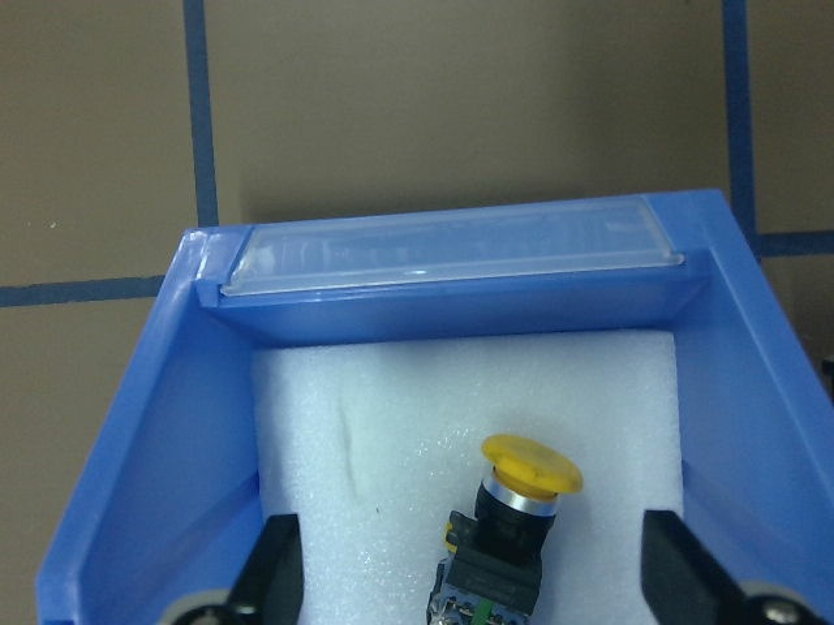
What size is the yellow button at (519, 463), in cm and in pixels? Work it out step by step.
Actual size ≈ 3.6 cm
Edge pixels: (482, 445), (575, 491)
Size in the image = √((575 - 482)² + (491 - 445)²) = 104 px
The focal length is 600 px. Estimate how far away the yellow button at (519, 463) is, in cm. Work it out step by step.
Distance = focal length × actual size / size in the image = 600 × 3.6 / 104 = 20.8 cm
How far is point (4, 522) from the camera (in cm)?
29.9
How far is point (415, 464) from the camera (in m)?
0.248
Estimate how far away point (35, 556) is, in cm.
29.8
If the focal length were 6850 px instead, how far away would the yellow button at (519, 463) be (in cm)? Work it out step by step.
Distance = focal length × actual size / size in the image = 6850 × 3.6 / 104 = 237.1 cm
